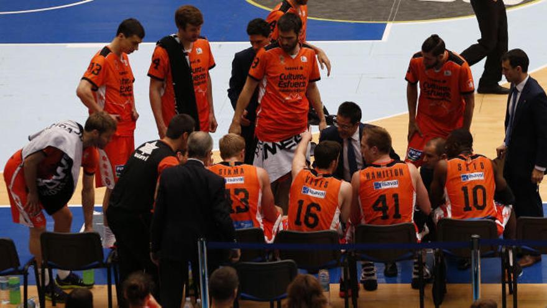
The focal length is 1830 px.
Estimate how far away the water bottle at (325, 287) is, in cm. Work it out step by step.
Edge pixels: (322, 269), (328, 302)
Actual size ~ 27.6 cm
Size in the image = sqrt((328 - 322)**2 + (302 - 269)**2) = 34 px
Depth = focal length * actual size / size in the image = 1830 * 27.6 / 34 = 1485.5 cm
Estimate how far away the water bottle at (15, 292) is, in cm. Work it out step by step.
Edge pixels: (13, 276), (15, 304)
Actual size ~ 24.0 cm
Size in the image = sqrt((15 - 13)**2 + (304 - 276)**2) = 28 px
Depth = focal length * actual size / size in the image = 1830 * 24.0 / 28 = 1568.6 cm
